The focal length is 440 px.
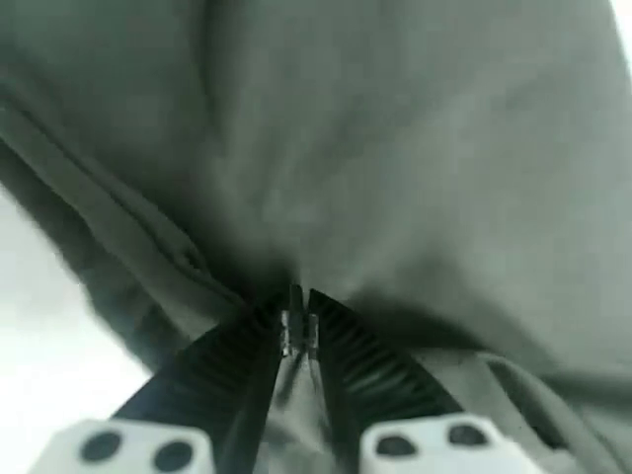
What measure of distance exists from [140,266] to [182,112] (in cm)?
4.6

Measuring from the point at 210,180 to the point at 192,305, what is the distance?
38 millimetres

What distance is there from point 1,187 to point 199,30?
0.219ft

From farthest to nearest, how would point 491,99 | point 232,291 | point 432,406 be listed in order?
point 232,291 > point 491,99 > point 432,406

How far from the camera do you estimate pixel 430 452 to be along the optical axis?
72mm

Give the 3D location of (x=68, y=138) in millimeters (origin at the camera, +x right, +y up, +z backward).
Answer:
(-71, 27, -124)

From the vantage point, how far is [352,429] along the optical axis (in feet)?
0.268

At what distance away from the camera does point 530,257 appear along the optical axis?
0.132 metres

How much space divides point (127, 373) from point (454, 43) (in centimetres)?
13.2

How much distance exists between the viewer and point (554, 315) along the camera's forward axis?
13.6cm

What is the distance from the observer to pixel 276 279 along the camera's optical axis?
0.139m

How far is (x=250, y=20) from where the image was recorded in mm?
110

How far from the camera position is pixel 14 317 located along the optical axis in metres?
0.130

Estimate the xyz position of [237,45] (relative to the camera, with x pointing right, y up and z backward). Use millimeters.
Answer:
(-23, 48, -113)

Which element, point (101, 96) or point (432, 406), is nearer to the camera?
point (432, 406)

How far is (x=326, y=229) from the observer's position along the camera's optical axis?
0.133 m

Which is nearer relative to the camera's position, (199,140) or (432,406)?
(432,406)

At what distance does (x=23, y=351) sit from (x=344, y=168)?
0.362 feet

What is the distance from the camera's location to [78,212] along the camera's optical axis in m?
0.124

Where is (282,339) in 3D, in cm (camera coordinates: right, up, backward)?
(-1.2, -2.8, -12.0)

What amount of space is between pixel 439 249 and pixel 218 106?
75 millimetres

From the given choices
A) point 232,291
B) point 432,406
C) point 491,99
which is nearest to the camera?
point 432,406
